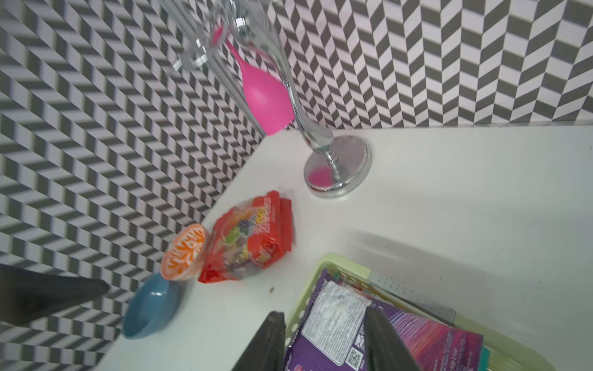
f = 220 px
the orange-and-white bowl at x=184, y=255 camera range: 18.8 in
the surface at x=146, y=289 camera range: 19.6 in
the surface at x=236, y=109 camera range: 27.7 in
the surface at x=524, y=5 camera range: 9.7 in
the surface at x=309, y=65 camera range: 18.2 in
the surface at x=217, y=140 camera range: 26.6 in
